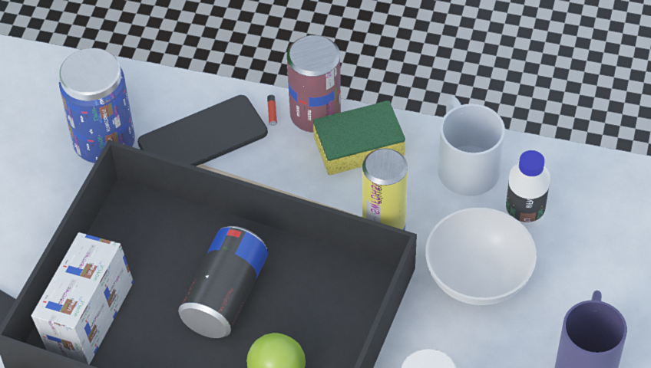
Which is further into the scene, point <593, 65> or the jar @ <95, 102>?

point <593, 65>

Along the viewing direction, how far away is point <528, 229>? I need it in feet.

6.7 ft

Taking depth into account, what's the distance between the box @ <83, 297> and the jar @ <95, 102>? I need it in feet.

0.8 ft

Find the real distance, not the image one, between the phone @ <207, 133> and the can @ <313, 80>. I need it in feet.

0.6 ft

